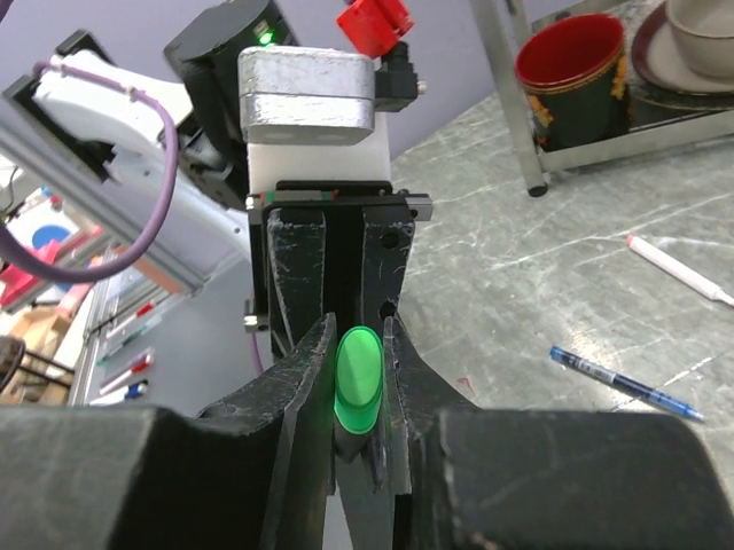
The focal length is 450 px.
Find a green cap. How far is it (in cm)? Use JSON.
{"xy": [358, 400], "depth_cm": 13.1}
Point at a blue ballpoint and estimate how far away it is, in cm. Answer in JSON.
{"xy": [582, 366], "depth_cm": 38.7}
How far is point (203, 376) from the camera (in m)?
0.634
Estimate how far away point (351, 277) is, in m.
0.197
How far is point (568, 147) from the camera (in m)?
0.495
